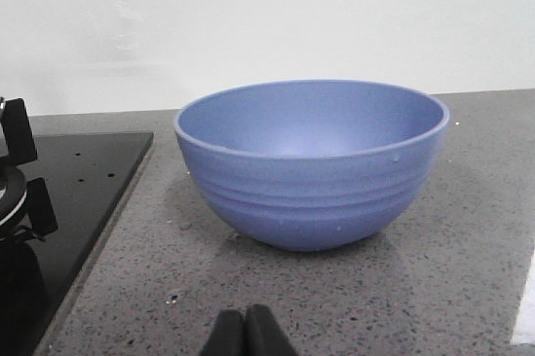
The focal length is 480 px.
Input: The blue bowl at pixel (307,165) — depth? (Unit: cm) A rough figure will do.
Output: Estimated at 20 centimetres.
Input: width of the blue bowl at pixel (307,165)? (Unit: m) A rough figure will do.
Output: Just about 0.12 metres.
